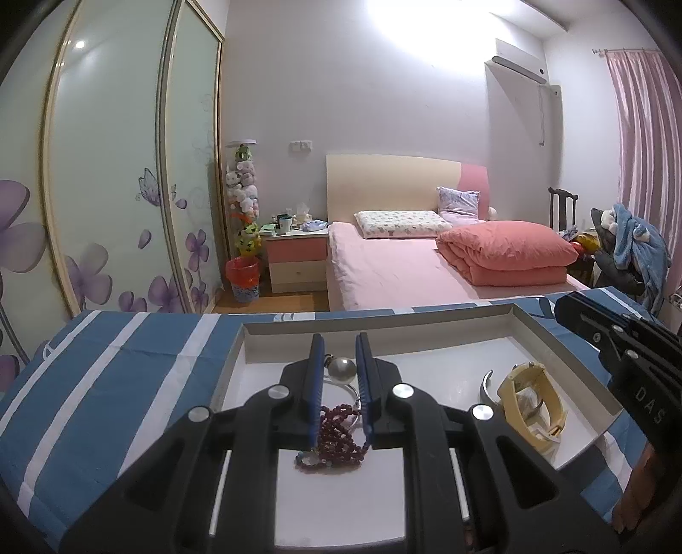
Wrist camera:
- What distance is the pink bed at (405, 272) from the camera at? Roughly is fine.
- Around 1.2 metres.
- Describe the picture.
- A black gripper is held over a shallow tray of small items in a bedroom, with a bed, a nightstand and a sliding-door wardrobe behind.
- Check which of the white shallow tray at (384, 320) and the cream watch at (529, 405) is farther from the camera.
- That would be the white shallow tray.
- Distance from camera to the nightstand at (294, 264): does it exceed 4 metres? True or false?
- False
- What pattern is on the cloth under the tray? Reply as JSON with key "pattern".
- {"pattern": "blue and white stripes"}
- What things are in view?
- Gripper, tray, beads, bed, nightstand, wardrobe, curtain, air conditioner
